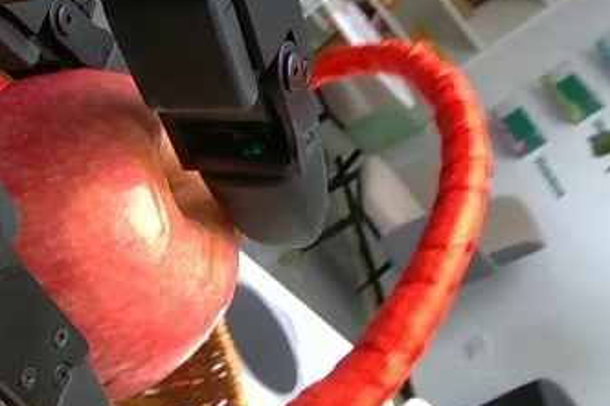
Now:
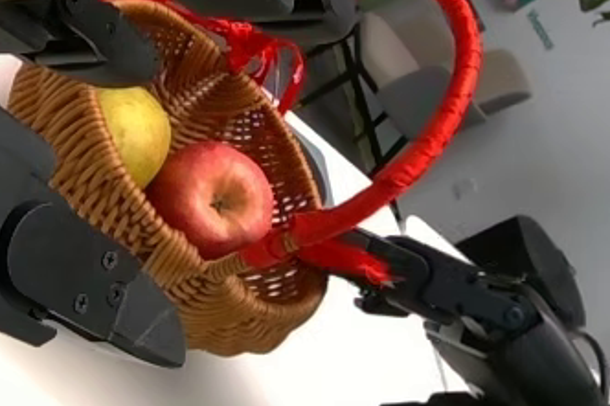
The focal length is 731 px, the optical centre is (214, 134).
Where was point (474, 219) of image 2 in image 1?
[490, 383]
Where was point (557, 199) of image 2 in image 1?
[581, 360]
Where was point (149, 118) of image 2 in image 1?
out of view
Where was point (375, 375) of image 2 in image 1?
out of view
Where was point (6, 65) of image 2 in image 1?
out of view
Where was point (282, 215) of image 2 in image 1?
out of view
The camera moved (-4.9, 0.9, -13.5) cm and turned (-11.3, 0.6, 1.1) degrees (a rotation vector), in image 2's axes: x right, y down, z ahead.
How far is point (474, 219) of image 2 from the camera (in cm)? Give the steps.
Match in image 1: (490, 383)
Lens distortion: small
Without the rotation = (490, 383) rotated by (11.3, -0.6, -1.1) degrees = (472, 225)
Shift in y = 225 − 219 = 6 px, too small to triangulate
Estimated depth ≈ 299.5 cm
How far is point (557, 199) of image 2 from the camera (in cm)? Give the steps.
Match in image 1: (581, 360)
Lens distortion: small
Without the rotation = (581, 360) rotated by (11.3, -0.6, -1.1) degrees = (560, 202)
Shift in x = 560 − 557 = 3 px, too small to triangulate
Estimated depth ≈ 279.2 cm
